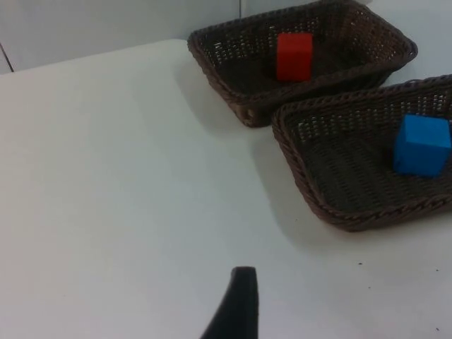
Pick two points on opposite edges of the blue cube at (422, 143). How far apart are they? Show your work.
Real span ≈ 6.9 cm
Opposite edges: (419, 175), (426, 116)
Span in pixels = sqrt((426 - 419)^2 + (175 - 116)^2) = 59 px
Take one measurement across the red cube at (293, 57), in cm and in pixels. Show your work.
Real span ≈ 4.8 cm
Opposite edges: (277, 57), (311, 57)
Span in pixels = 311 - 277 = 34 px
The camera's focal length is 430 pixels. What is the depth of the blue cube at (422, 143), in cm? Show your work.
Distance from the camera = focal length * real span / span in pixels = 430 * 6.9 / 59 = 50.3 cm
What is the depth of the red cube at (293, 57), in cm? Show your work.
Distance from the camera = focal length * real span / span in pixels = 430 * 4.8 / 34 = 60.7 cm
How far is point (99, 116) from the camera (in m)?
0.627
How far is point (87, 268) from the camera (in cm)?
46.0
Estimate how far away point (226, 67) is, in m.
0.671
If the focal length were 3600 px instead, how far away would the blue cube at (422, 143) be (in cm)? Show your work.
Distance from the camera = focal length * real span / span in pixels = 3600 * 6.9 / 59 = 421.0 cm
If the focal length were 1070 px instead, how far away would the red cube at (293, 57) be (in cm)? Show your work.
Distance from the camera = focal length * real span / span in pixels = 1070 * 4.8 / 34 = 151.1 cm
